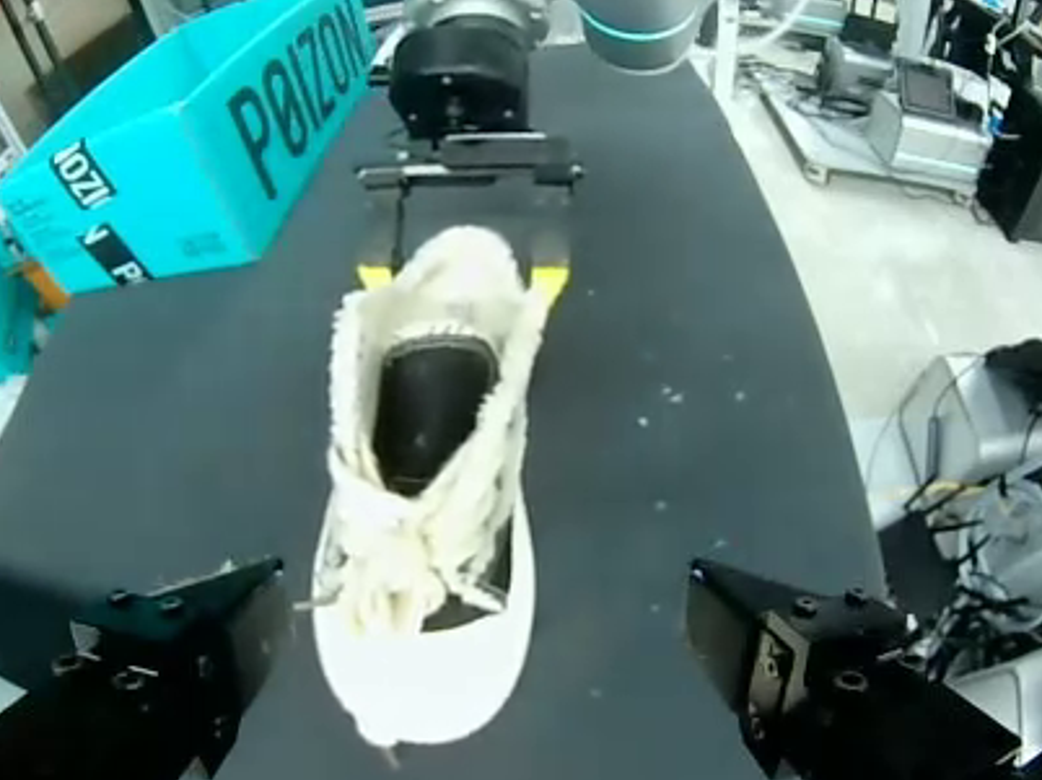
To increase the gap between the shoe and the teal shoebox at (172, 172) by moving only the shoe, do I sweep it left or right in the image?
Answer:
right
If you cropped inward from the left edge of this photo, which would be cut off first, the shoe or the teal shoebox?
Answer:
the teal shoebox
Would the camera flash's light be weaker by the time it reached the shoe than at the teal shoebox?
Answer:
no
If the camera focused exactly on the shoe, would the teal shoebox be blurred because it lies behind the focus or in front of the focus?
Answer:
behind the focus
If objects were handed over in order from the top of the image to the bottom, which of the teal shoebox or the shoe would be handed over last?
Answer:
the shoe
